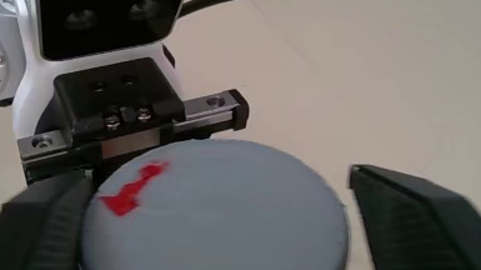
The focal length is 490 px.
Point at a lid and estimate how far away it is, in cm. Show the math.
Position in the image: (210, 218)
Opposite edges: (84, 251), (346, 251)
Apparent size = 346 - 84 = 262 px
Real size: about 4.5 cm
Distance from the camera = focal length * real size / apparent size = 490 * 4.5 / 262 = 8.4 cm
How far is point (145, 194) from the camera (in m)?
0.093
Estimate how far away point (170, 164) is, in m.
0.101
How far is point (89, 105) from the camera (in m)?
0.148
